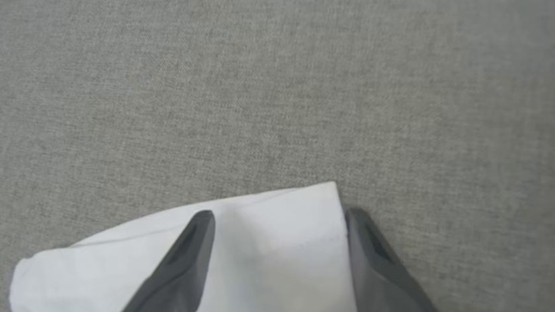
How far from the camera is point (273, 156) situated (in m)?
0.106

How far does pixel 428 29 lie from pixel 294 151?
0.052 metres

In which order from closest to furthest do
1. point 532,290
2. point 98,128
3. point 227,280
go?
point 532,290 < point 227,280 < point 98,128

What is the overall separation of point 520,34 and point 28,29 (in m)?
0.203

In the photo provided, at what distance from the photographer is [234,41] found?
0.124 meters

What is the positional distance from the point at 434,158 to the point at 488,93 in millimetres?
22

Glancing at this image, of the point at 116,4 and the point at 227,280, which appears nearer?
the point at 227,280

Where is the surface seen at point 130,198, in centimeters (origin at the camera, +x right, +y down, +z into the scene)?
(-5.5, 1.6, 12.0)

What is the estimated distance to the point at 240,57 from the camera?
0.121 meters

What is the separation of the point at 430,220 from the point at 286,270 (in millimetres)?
43

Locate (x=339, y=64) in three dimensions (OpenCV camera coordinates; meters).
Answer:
(0.019, -0.028, 0.105)

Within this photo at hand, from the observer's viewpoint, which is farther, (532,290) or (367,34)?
(367,34)

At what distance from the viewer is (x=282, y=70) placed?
0.369ft

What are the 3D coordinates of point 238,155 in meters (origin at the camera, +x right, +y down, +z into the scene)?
(-0.014, 0.000, 0.111)

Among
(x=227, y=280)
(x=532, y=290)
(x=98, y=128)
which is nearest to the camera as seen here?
(x=532, y=290)

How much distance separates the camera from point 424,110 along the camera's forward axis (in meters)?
0.092

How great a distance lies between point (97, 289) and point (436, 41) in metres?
0.135

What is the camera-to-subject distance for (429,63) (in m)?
0.094

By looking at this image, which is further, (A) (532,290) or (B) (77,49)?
(B) (77,49)

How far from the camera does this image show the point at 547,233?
0.074 meters

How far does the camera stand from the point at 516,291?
0.073 m

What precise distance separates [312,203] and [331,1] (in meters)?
0.067

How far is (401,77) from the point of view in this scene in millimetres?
96
